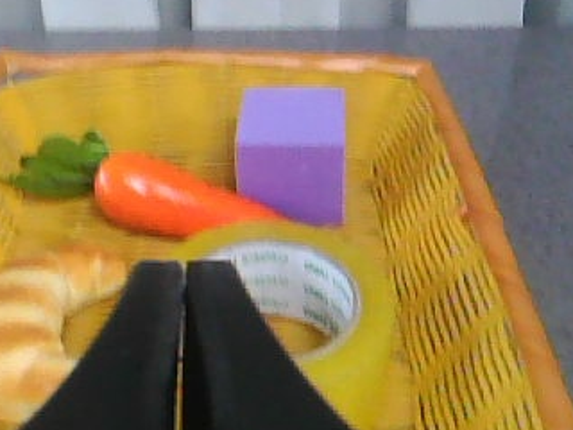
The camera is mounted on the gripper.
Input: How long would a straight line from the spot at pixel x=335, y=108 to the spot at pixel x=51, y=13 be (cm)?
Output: About 34.1 cm
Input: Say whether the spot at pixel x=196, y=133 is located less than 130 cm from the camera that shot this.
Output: Yes
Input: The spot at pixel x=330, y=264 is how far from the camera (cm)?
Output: About 42.0 cm
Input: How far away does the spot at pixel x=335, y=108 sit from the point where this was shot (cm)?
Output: About 50.1 cm
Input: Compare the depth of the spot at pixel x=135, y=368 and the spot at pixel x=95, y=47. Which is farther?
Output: The spot at pixel x=95, y=47
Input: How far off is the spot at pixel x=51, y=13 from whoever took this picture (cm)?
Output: About 72.6 cm
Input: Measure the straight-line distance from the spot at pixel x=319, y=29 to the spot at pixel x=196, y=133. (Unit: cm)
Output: About 23.3 cm
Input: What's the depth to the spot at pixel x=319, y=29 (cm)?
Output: About 74.1 cm
